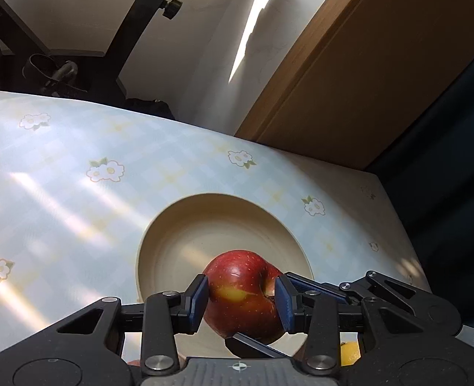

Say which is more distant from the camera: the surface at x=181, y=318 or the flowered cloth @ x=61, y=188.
The flowered cloth @ x=61, y=188.

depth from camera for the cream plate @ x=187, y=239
0.278 m.

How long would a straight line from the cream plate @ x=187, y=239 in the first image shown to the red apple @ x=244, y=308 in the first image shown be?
0.152 m.

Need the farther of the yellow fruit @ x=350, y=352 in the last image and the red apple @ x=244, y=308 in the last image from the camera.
The yellow fruit.

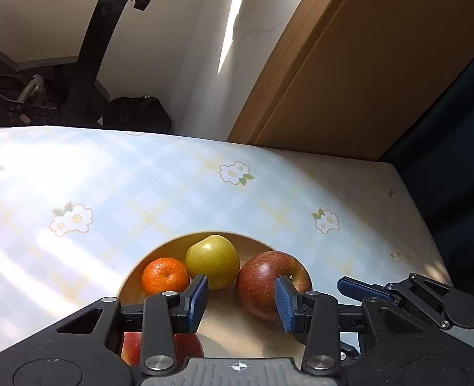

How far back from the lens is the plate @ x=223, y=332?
0.216 m.

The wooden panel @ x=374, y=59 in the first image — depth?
0.364 m.

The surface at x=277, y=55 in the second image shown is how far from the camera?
0.336 m.

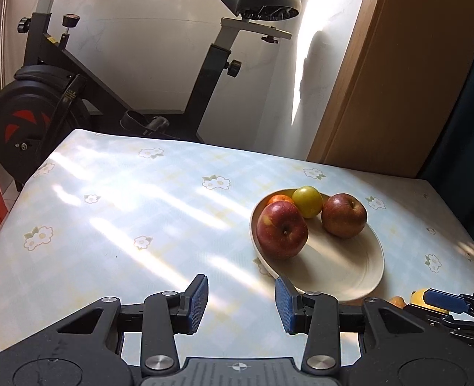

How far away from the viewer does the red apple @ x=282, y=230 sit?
0.300 m.

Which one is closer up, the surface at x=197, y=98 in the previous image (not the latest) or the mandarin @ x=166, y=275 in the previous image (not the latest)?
The mandarin @ x=166, y=275 in the previous image (not the latest).

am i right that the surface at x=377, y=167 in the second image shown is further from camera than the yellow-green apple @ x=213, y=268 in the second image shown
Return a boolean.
True

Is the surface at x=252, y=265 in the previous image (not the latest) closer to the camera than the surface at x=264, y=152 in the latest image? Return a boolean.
True

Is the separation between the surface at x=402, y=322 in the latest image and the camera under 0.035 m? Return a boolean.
False

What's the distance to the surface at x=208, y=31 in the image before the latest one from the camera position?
0.642 m.

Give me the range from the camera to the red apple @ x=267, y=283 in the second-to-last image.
0.203 m.

